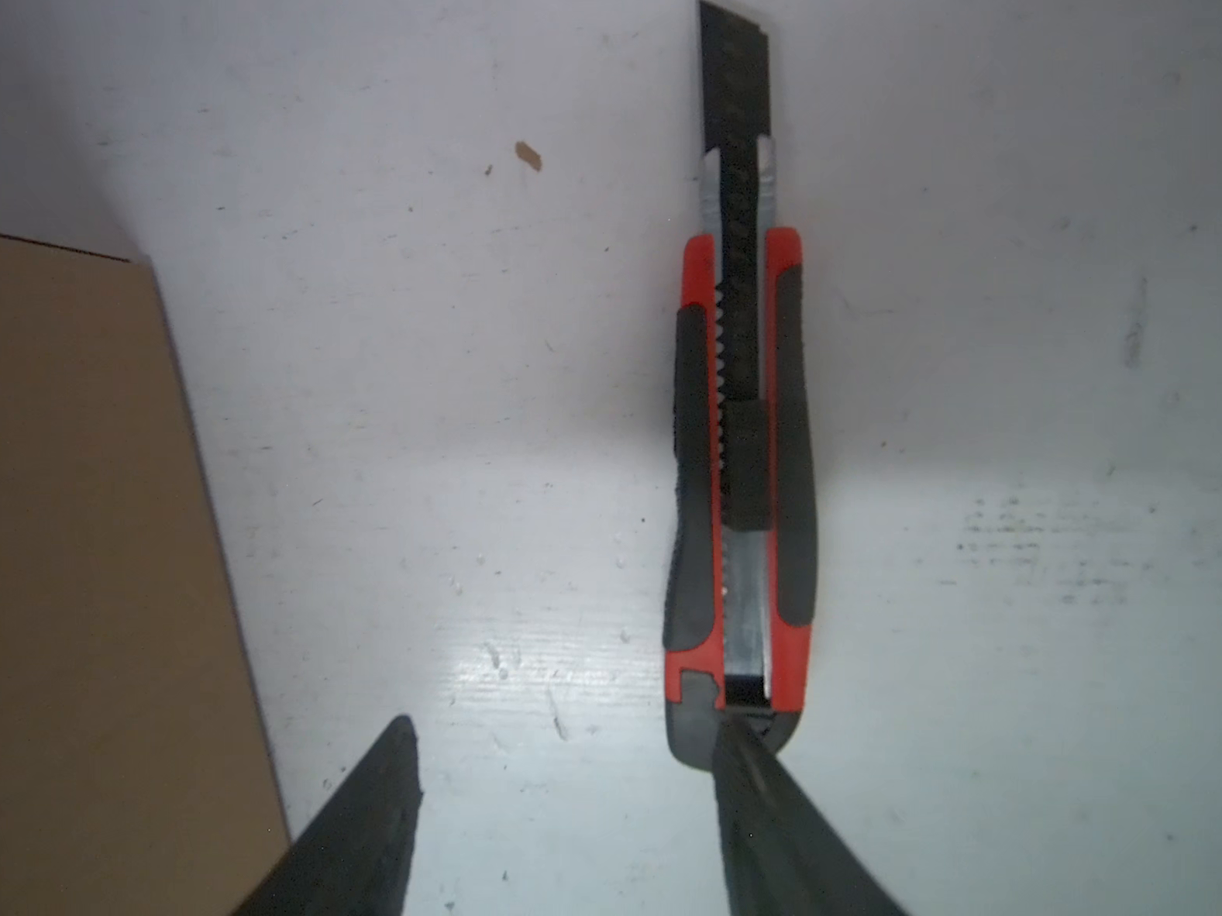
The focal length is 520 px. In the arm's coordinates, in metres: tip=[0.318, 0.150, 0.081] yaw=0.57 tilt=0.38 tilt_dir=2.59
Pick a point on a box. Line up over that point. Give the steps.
Box: pixel (12, 550)
Spot straight below the gripper: (603, 585)
Offset right in the picture: about -0.130 m
Offset up in the picture: about 0.024 m
Picture right, in the arm's axes = (cos(yaw), sin(yaw)) = (cos(0.57), sin(0.57)) = (0.842, 0.540)
Picture up, in the arm's axes = (-sin(yaw), cos(yaw)) = (-0.540, 0.842)
Move = offset right * picture right + offset up * picture up = -0.130 * (0.842, 0.540) + 0.024 * (-0.540, 0.842) = (-0.122, -0.050) m
Goal = tip + move = (0.318, 0.150) + (-0.122, -0.050) = (0.196, 0.100) m
Length of the move = sqrt((-0.122)^2 + (-0.050)^2) = 0.132 m
Lined up already (within 0.02 m)? 0.132 >= 0.02, so no
